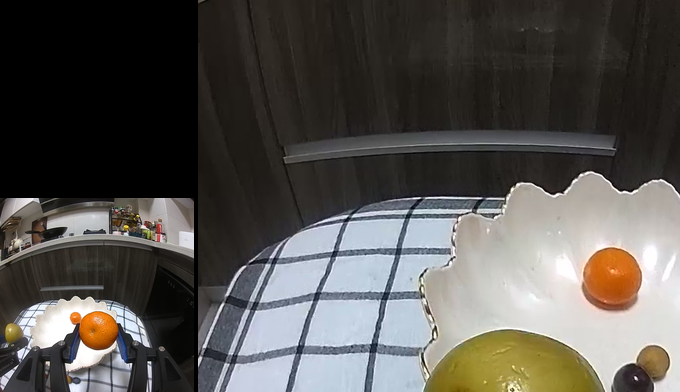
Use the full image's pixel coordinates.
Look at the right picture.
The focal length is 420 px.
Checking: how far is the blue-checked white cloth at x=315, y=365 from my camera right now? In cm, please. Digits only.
27.7
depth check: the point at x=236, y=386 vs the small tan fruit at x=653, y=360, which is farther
point at x=236, y=386
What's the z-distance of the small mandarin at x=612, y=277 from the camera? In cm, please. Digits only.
27.7
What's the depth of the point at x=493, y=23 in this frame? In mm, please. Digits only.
586
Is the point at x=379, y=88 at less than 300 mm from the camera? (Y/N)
N.
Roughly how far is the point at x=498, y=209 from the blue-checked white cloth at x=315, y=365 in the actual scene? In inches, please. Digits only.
9.1
